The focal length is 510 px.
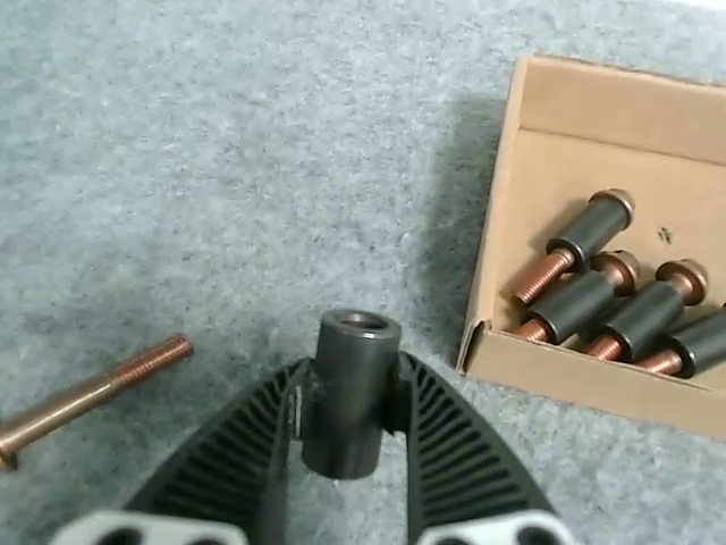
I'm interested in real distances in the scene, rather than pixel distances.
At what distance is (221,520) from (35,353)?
0.154 meters

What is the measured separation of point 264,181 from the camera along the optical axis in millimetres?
247

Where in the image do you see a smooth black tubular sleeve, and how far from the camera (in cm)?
(348,416), 11.9 cm

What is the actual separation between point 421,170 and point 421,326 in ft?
0.292

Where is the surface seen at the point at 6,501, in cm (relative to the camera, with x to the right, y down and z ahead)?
(-11.8, 7.3, 16.1)

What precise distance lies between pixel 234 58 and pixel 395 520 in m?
0.265

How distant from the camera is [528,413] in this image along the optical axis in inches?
7.27

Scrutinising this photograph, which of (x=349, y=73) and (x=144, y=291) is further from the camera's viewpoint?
(x=349, y=73)

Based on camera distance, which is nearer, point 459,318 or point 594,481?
point 594,481

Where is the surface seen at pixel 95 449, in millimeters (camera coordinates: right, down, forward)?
(-94, 59, 172)

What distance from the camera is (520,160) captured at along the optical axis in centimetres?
26.1

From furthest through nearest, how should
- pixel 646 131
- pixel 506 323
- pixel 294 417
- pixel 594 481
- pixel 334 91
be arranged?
pixel 334 91 > pixel 646 131 > pixel 506 323 > pixel 594 481 > pixel 294 417

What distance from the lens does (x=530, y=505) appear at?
0.079 meters

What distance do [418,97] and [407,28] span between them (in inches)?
2.78

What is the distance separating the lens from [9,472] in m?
0.166

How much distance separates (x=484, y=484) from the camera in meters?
0.085

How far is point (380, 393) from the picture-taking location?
0.396 ft

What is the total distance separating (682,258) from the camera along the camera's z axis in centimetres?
22.7
